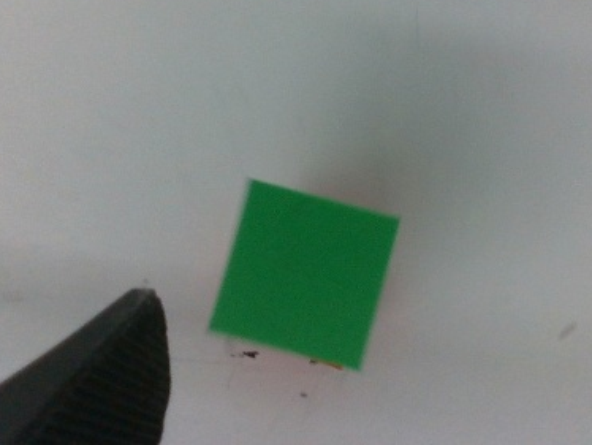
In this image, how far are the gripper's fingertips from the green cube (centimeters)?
The green cube is 8.3 centimeters away.
